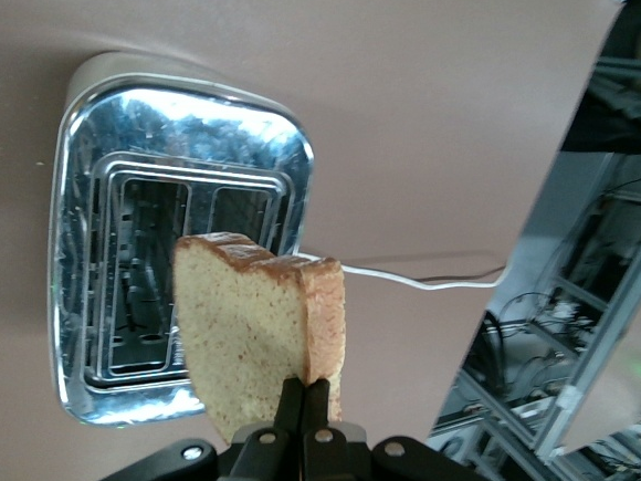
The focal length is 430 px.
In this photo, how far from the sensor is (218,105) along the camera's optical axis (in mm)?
240

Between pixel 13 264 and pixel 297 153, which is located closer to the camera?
pixel 297 153

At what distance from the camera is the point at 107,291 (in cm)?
26.5

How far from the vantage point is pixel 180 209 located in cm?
26.1

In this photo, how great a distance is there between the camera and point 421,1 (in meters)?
0.457

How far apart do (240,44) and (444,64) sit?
0.246 meters

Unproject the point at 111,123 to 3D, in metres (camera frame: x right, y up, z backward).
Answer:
(-0.106, 0.059, -0.219)

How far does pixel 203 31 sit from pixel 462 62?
1.005 ft

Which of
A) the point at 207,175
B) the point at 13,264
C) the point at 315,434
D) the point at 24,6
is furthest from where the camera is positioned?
the point at 13,264

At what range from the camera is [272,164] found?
268 mm

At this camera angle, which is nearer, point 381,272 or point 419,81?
point 419,81

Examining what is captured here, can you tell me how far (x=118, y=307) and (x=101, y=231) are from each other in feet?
0.184

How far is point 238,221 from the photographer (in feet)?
0.925

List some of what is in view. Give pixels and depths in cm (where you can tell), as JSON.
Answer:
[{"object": "bread", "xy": [255, 333], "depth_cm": 17.1}, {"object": "toaster", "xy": [178, 233]}]

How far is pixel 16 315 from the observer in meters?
0.415

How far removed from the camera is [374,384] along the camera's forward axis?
0.708 metres

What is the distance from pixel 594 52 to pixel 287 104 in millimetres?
477

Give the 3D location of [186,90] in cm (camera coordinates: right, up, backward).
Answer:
(-7.2, 8.1, -23.2)
